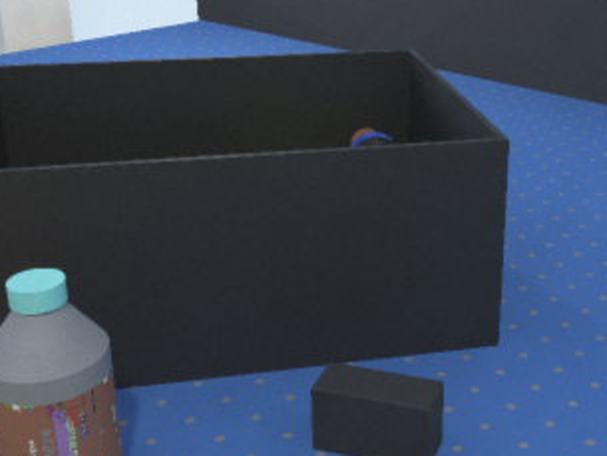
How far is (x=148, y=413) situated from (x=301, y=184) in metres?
0.189

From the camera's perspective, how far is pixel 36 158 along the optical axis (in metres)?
0.921

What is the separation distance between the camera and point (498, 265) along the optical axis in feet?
2.275

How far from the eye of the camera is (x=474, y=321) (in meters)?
0.710

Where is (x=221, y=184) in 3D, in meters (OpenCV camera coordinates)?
(-0.054, -0.030, 0.641)

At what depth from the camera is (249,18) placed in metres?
1.852

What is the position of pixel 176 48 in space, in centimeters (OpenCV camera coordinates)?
(-22.8, -32.7, 171.5)

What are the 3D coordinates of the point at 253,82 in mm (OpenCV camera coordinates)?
(-47, -143, 916)

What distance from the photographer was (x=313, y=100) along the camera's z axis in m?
0.931

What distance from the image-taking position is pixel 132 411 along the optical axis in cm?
66.7

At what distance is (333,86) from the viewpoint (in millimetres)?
927

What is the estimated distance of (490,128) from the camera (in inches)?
26.75

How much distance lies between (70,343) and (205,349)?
0.170 meters

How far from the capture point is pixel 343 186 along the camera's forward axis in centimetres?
65.2
